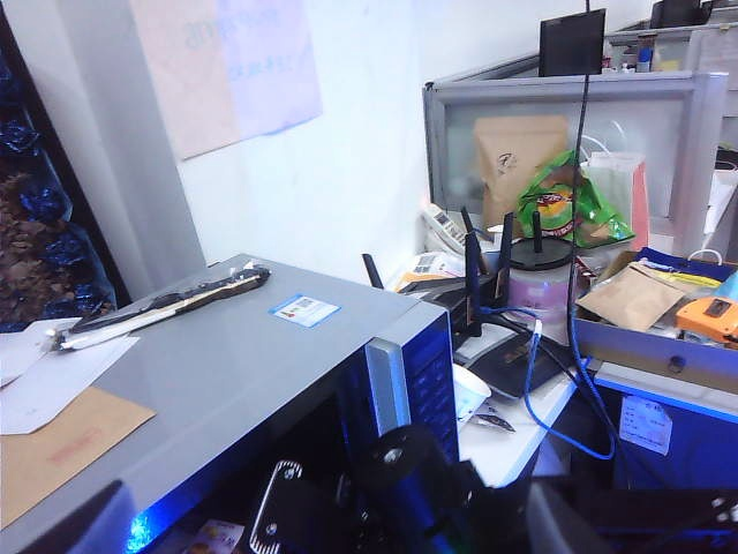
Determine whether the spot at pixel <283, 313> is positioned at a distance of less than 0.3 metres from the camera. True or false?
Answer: false
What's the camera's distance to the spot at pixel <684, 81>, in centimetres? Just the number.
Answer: 100.0
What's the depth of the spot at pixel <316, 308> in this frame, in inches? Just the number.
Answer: 20.8
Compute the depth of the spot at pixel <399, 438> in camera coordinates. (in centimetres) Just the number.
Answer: 35.4
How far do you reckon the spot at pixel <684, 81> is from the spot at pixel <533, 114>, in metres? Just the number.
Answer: 0.298
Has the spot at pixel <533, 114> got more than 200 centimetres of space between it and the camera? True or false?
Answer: false
